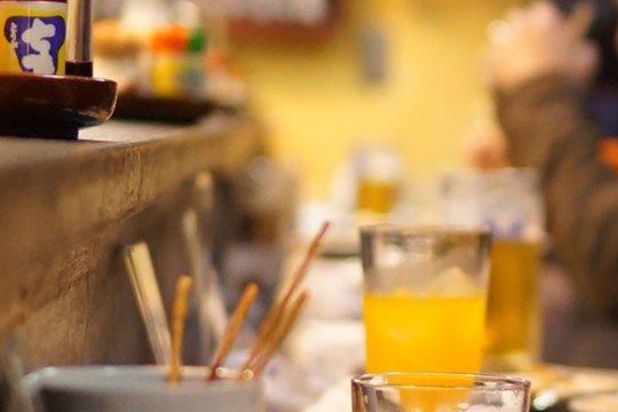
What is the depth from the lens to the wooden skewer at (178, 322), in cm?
129.6
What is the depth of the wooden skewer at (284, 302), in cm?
143.0
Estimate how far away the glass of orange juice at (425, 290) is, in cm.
183.5
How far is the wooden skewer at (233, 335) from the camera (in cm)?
139.3
